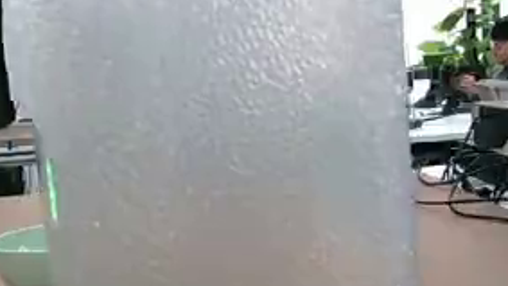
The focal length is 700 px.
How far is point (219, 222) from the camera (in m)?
0.129
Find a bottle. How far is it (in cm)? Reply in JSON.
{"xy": [236, 195], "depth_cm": 12.9}
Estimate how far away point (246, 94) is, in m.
0.127
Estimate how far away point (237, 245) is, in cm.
13.0
